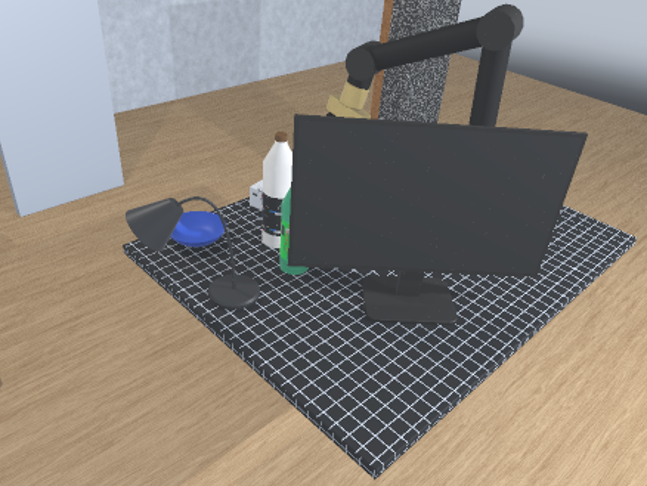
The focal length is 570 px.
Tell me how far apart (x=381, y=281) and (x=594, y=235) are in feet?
2.413

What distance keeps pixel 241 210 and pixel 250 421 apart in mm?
774

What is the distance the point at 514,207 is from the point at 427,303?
1.012ft

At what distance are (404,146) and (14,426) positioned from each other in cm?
161.6

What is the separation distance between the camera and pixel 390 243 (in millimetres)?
1301

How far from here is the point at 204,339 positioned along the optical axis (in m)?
2.304

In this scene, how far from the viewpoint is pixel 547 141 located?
1.167 m

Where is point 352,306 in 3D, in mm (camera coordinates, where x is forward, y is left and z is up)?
(1371, -69, -152)

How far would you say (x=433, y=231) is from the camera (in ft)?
4.218

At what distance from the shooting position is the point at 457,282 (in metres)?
1.479

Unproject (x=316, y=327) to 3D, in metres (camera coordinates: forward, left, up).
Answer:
(1.303, 0.015, -0.192)

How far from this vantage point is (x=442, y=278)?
1.490 metres

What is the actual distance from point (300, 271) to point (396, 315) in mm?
275

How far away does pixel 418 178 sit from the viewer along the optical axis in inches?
47.60

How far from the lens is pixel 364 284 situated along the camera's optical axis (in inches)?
56.27

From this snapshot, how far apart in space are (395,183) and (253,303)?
43.4 cm

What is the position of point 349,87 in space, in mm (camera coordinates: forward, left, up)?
(1598, -72, 430)

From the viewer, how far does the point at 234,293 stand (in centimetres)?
135.3
